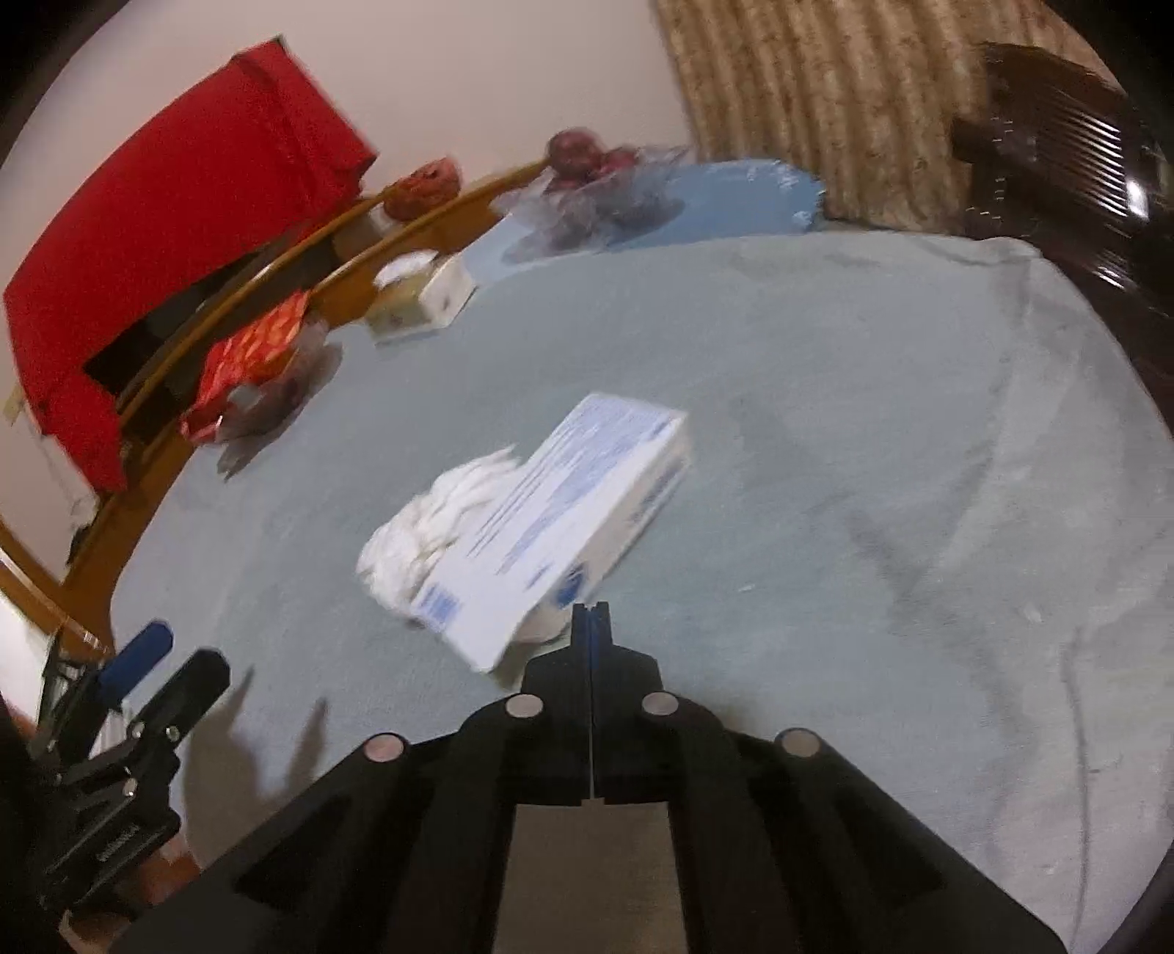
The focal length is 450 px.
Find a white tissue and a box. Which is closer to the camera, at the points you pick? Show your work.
White tissue: at (405, 548), depth: about 19.3 cm
Box: at (577, 505), depth: about 17.2 cm
Comparison: 17.2 < 19.3
Answer: box
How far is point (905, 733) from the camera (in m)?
0.11
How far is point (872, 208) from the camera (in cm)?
142.3
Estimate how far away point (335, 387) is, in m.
0.49
